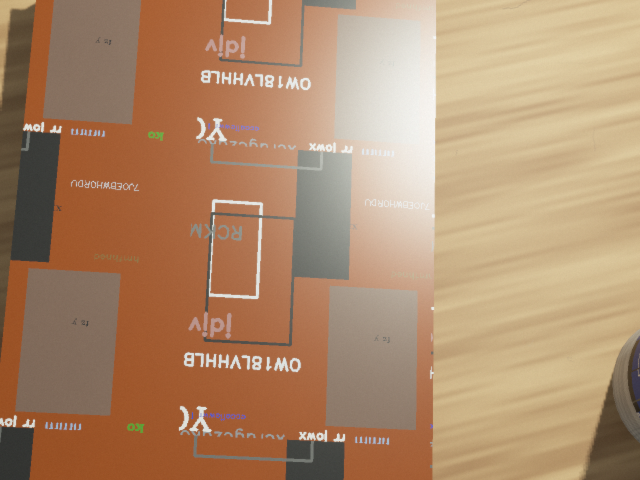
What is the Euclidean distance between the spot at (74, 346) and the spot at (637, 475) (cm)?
~18.7cm
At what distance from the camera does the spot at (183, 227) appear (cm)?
~40.7cm
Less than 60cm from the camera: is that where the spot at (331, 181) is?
yep
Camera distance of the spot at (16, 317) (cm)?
~39.4cm
